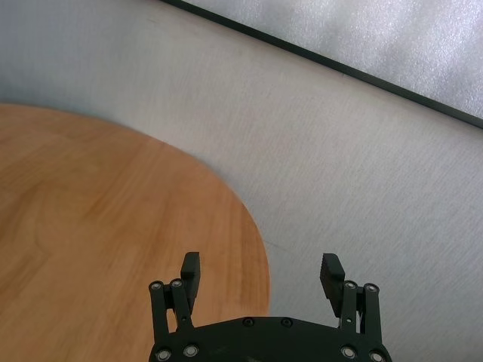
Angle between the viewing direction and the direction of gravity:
63°
